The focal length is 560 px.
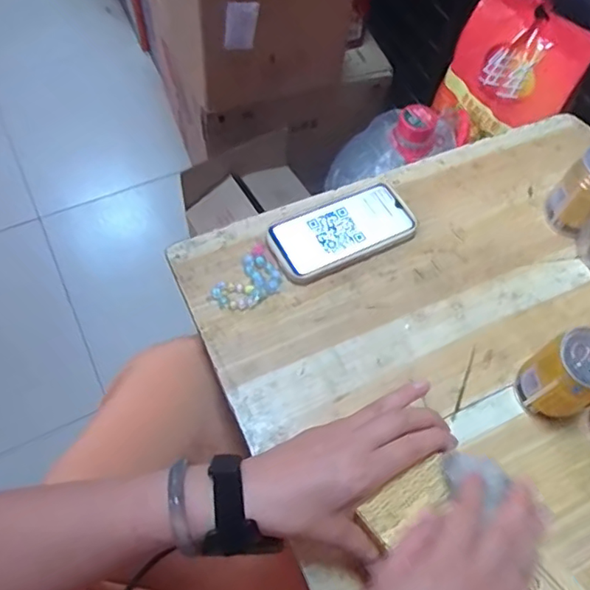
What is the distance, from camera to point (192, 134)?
1229mm

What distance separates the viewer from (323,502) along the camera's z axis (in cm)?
38.0

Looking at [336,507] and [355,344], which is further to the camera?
[355,344]

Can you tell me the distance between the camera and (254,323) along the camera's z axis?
57.8cm

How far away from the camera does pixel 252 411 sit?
1.743 feet

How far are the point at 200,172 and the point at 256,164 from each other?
126mm

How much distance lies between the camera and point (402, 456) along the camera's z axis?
0.409m

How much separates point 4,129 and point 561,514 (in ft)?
5.457

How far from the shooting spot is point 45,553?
368 millimetres

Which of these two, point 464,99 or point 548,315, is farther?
point 464,99

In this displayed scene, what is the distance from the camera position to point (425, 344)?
0.578 m

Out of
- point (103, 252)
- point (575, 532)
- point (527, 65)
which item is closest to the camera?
point (575, 532)

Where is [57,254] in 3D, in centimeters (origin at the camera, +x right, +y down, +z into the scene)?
(-53.8, -9.3, 126.1)

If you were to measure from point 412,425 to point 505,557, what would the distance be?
105 millimetres

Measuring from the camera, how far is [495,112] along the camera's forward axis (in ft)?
3.016

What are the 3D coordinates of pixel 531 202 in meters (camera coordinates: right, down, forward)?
(0.289, -0.113, 0.680)

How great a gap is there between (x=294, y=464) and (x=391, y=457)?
0.071 meters

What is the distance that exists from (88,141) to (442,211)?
142.1 cm

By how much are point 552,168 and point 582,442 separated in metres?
0.354

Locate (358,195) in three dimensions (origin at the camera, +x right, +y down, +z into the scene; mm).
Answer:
(75, -117, 652)

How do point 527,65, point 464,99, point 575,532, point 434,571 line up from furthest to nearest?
point 464,99 → point 527,65 → point 575,532 → point 434,571

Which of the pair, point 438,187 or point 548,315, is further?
point 438,187

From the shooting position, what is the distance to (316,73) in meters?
1.032
